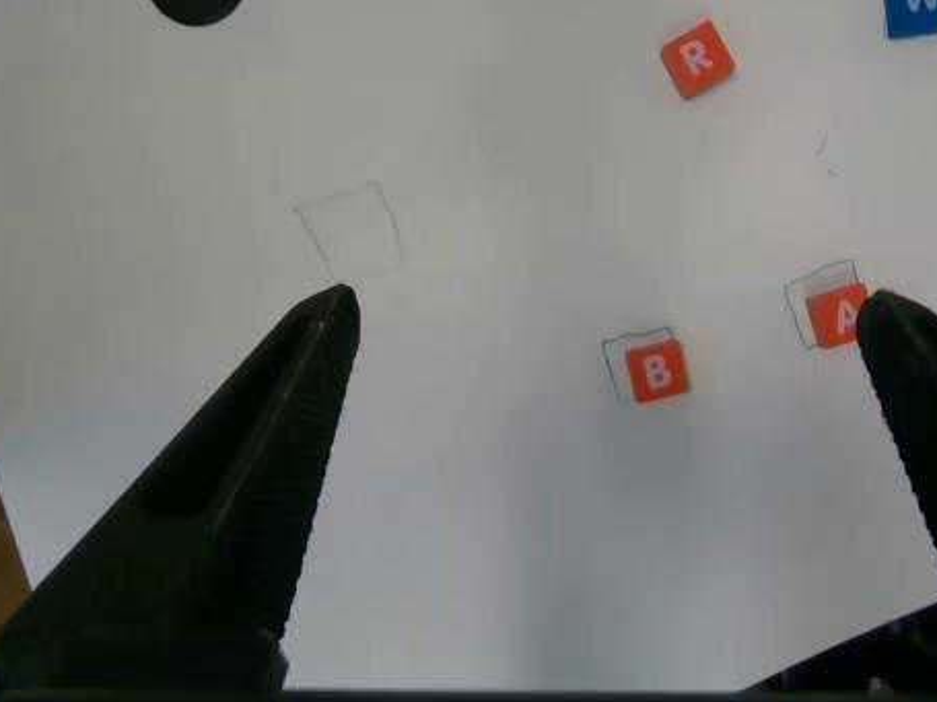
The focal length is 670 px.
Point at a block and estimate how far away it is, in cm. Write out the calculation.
Position in the image: (699, 60)
Edge pixels: (672, 75), (723, 45)
Apparent size = √((723 − 672)² + (75 − 45)²) = 59 px
True size ≈ 3.2 cm
Distance = focal length × true size / apparent size = 670 × 3.2 / 59 = 36.3 cm
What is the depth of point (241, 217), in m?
0.378
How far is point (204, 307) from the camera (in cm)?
38.0
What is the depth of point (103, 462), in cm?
38.2
